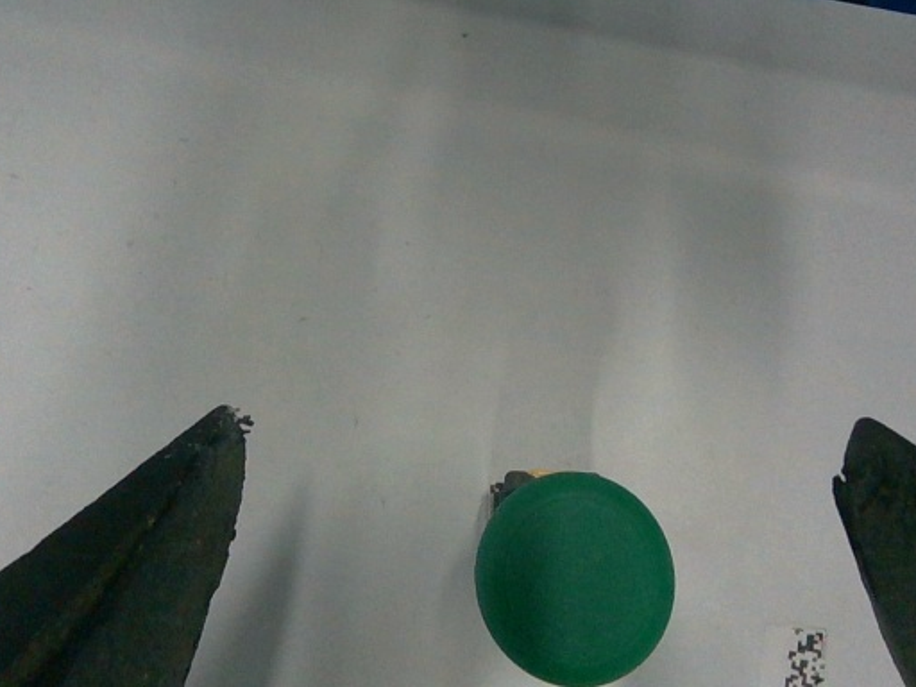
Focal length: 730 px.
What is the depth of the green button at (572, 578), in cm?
13.8
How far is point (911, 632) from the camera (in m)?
0.085
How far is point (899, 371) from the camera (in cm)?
23.2
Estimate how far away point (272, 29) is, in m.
0.263
